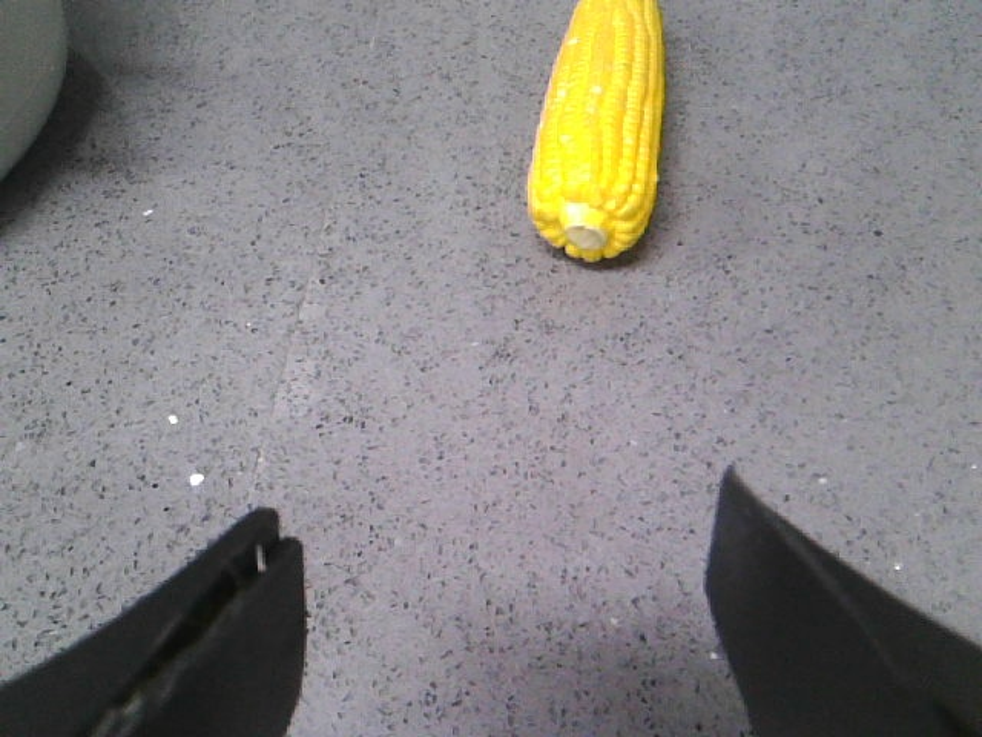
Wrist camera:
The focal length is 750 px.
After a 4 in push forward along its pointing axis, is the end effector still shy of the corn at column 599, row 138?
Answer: Yes
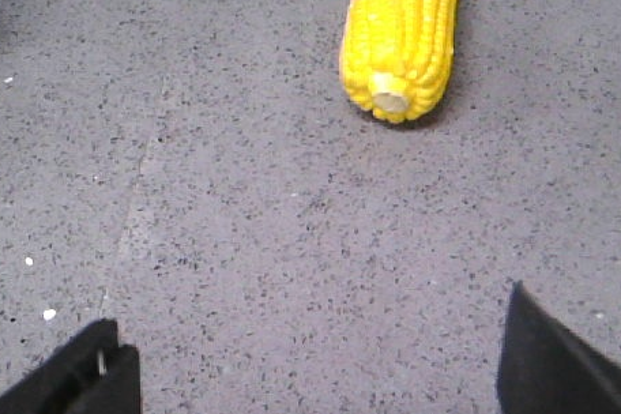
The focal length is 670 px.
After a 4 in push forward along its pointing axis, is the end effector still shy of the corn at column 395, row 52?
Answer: Yes
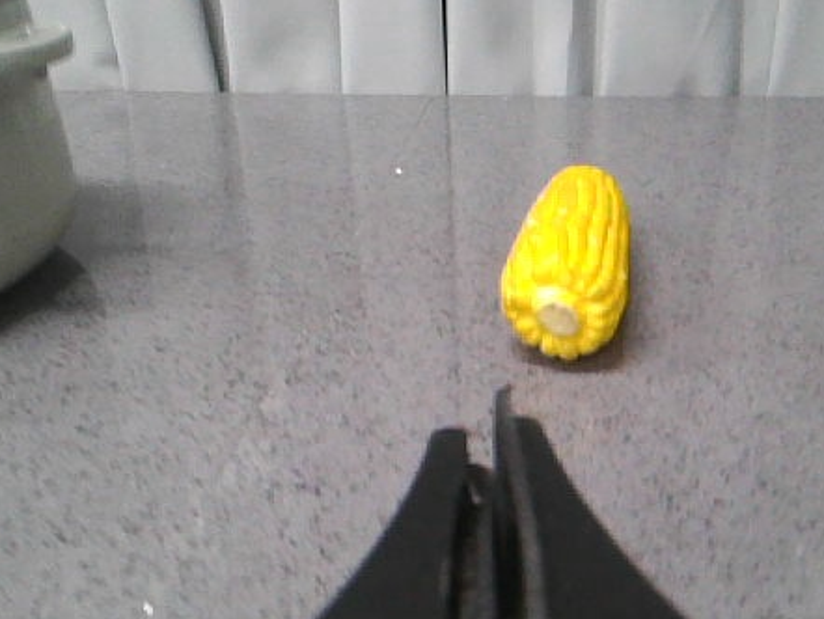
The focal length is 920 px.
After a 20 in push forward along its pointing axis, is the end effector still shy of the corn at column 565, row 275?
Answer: No
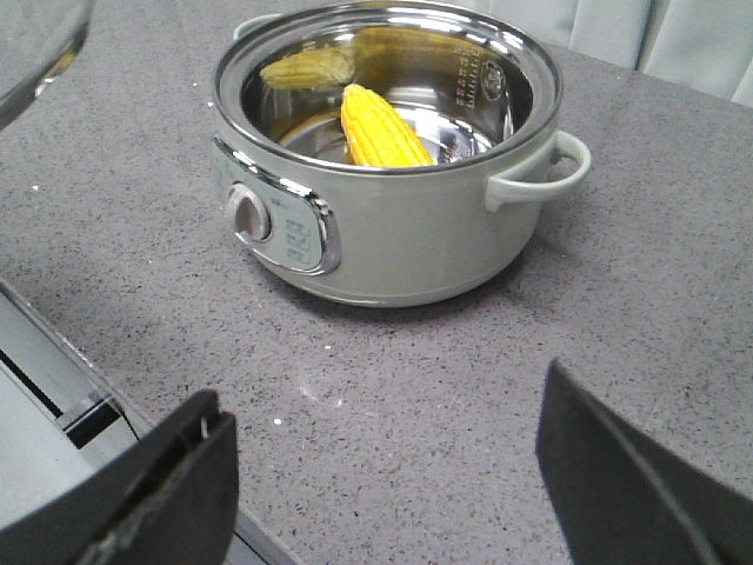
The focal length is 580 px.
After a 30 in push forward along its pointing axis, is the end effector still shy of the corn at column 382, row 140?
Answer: No
